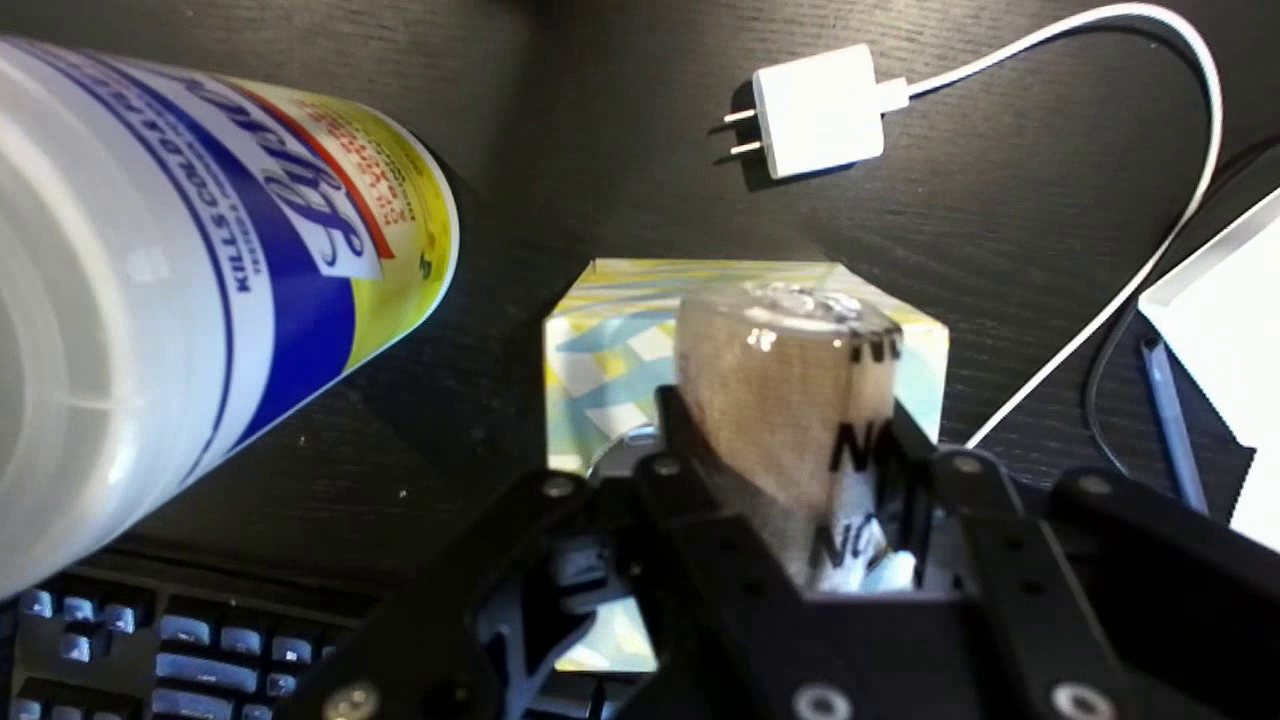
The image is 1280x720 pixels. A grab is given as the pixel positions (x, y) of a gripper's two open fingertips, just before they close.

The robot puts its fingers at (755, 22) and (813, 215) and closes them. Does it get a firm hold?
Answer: Yes

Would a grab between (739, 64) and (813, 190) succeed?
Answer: Yes

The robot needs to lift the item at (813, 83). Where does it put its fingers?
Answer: [[785, 36], [812, 196]]

